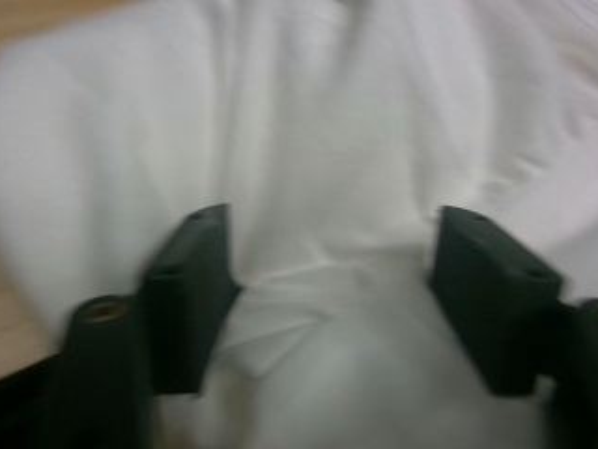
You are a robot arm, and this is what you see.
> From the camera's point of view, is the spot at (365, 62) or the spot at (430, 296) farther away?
spot at (365, 62)
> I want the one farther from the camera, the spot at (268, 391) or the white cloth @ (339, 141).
white cloth @ (339, 141)
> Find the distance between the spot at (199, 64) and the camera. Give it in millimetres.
162
